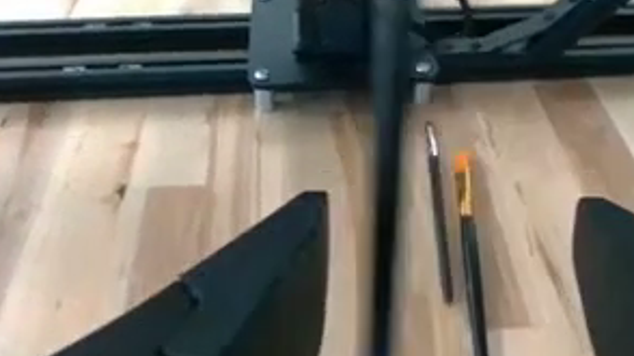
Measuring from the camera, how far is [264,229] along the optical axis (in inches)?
3.66

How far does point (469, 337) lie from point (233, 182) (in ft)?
0.543

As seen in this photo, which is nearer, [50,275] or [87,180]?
[50,275]

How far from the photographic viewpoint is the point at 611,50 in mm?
480

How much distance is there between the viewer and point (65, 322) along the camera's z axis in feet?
1.157

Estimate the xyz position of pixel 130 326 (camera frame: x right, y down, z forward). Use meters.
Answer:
(-0.017, 0.014, 0.070)

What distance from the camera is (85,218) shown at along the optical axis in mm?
403

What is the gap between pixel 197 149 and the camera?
444mm

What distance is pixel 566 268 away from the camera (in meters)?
0.361

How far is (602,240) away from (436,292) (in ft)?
0.891

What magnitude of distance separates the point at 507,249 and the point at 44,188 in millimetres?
265

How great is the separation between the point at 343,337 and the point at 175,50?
0.267 metres

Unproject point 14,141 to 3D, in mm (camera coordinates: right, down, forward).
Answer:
(-186, -24, 455)

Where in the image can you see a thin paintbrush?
[389,156]

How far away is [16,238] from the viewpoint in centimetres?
39.4

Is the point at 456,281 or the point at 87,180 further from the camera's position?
the point at 87,180

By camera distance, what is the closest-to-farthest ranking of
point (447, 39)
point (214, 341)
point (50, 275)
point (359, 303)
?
point (214, 341), point (359, 303), point (50, 275), point (447, 39)

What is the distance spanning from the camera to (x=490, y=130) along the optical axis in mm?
448
